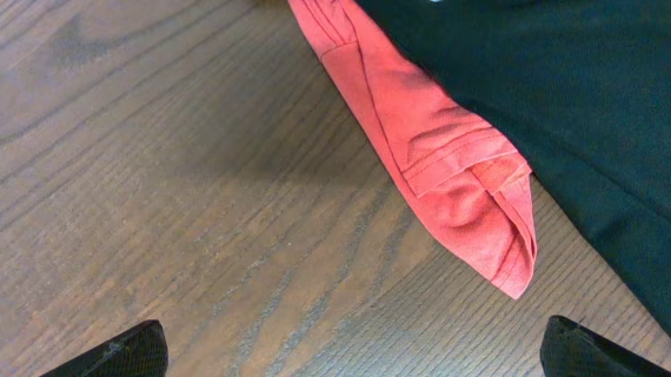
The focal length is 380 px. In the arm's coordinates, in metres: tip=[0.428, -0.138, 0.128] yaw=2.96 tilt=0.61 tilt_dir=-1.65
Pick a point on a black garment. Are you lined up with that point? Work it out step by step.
Black garment: at (593, 75)
Going straight down, the gripper lands at: (368, 308)
Gap right in the picture ≈ 0.136 m
Gap up in the picture ≈ 0.138 m
Picture right, in the arm's axes = (cos(yaw), sin(yaw)) = (cos(2.96), sin(2.96)) = (-0.984, 0.181)
Picture up, in the arm's axes = (-sin(yaw), cos(yaw)) = (-0.181, -0.984)
Move = gap right × picture right + gap up × picture up = 0.136 × (-0.984, 0.181) + 0.138 × (-0.181, -0.984) = (-0.159, -0.111) m
New position = tip + move = (0.428, -0.138) + (-0.159, -0.111) = (0.269, -0.249) m
Length of the move = √((-0.159)² + (-0.111)²) = 0.194 m
Lined up (within 0.02 m)? 0.194 ≥ 0.02, so no
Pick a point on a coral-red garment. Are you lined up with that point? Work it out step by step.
Coral-red garment: at (457, 169)
Going straight down, the gripper lands at: (368, 308)
Gap right in the picture ≈ 0.051 m
Gap up in the picture ≈ 0.078 m
Picture right, in the arm's axes = (cos(yaw), sin(yaw)) = (cos(2.96), sin(2.96)) = (-0.984, 0.181)
Picture up, in the arm's axes = (-sin(yaw), cos(yaw)) = (-0.181, -0.984)
Move = gap right × picture right + gap up × picture up = 0.051 × (-0.984, 0.181) + 0.078 × (-0.181, -0.984) = (-0.064, -0.068) m
New position = tip + move = (0.428, -0.138) + (-0.064, -0.068) = (0.364, -0.206) m
Length of the move = √((-0.064)² + (-0.068)²) = 0.093 m
Lined up (within 0.02 m)? 0.093 ≥ 0.02, so no
